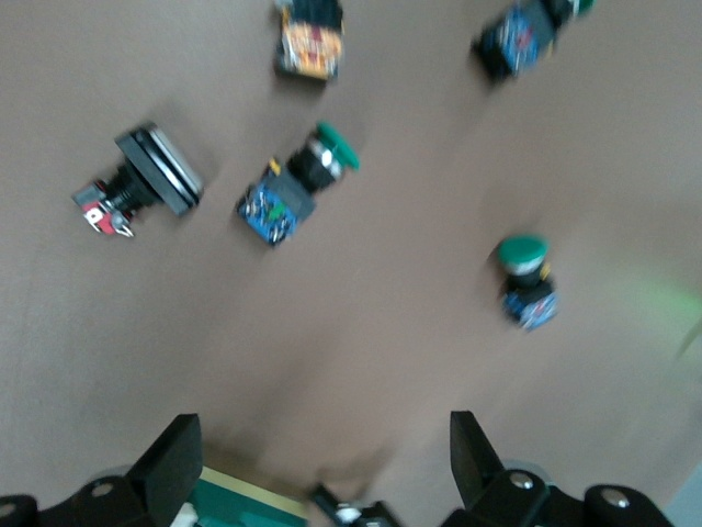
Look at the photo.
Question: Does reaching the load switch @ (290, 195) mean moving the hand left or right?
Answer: Left!

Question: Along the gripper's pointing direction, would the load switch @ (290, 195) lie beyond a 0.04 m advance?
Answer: yes

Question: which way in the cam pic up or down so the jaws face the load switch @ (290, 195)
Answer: Shift up.

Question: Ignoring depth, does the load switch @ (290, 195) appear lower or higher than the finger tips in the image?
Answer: In the image, the load switch @ (290, 195) appears higher than the finger tips.

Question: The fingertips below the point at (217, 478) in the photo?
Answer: No.

